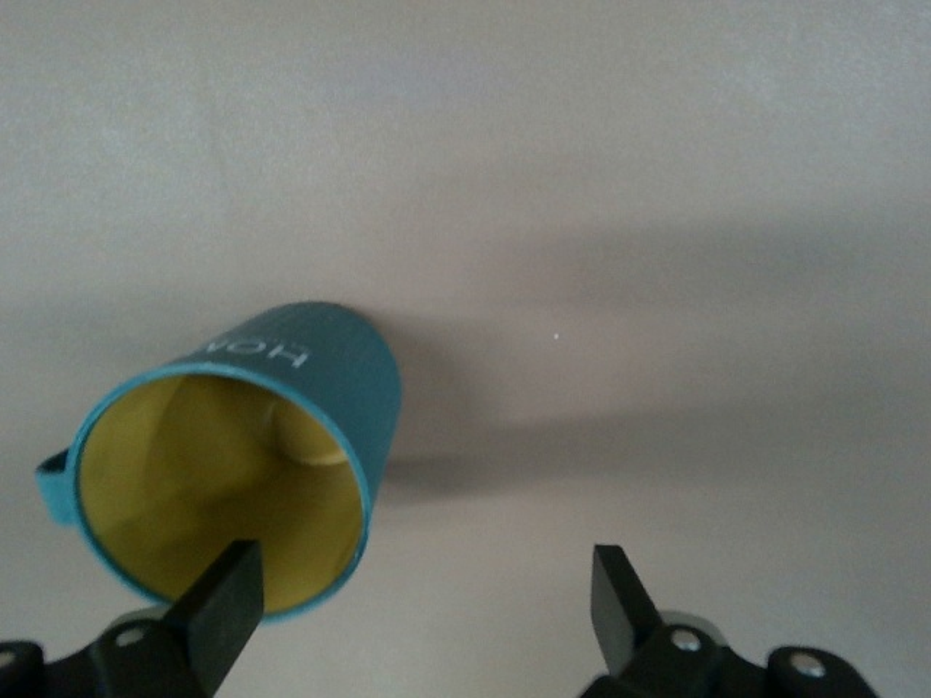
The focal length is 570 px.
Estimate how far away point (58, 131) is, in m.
0.216
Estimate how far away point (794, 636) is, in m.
0.275
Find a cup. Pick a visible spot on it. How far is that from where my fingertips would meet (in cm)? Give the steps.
Where the fingertips would meet: pixel (431, 556), depth ≈ 16.4 cm
Cup: pixel (253, 436), depth ≈ 24.6 cm
Forward = object depth - fingertip depth = 24.6 - 16.4 = 8.2 cm
Right of the fingertips ≈ -8.4 cm
Down from the fingertips ≈ -2.2 cm
Total distance = √(forward² + right² + down²) = √(8.2² + (-8.4)² + (-2.2)²) = 11.9 cm
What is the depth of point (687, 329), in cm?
23.1
